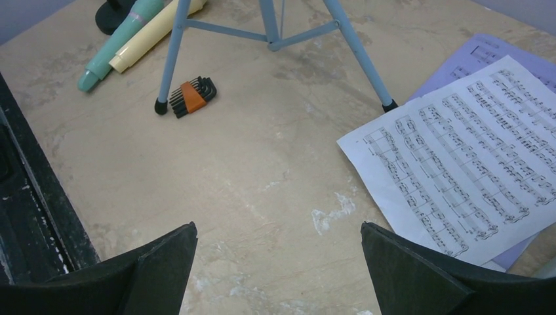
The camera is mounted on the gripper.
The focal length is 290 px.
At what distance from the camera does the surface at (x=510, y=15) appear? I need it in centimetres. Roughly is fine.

Close to 46 cm.

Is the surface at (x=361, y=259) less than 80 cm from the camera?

yes

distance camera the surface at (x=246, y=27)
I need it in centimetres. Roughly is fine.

The depth is 53 cm.

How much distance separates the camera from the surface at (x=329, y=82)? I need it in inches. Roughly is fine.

Roughly 18 in from the viewpoint.

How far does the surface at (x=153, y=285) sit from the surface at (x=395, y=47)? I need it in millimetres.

About 486 mm apart.

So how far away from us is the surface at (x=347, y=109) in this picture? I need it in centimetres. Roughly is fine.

The depth is 42 cm.

